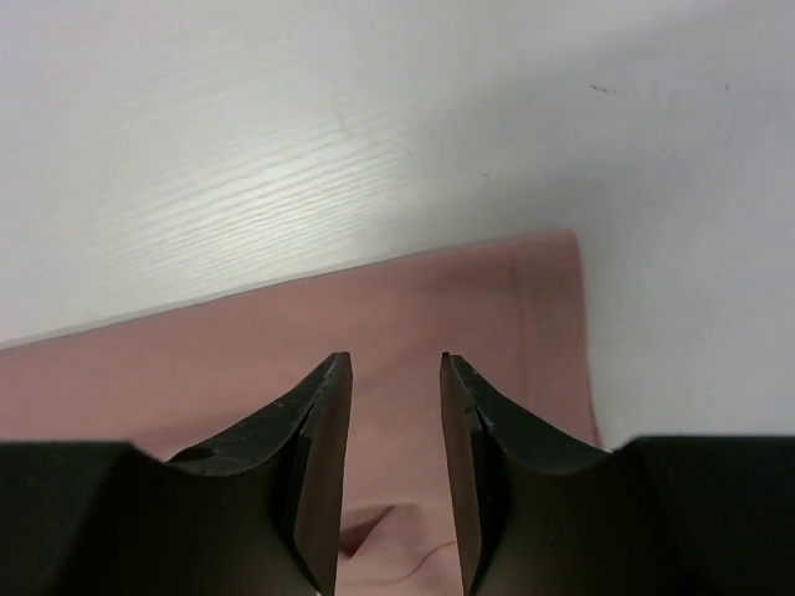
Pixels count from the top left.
the cloth seen at (162, 381) depth ... 229 mm
the cloth seen at (162, 381) L/R ... left
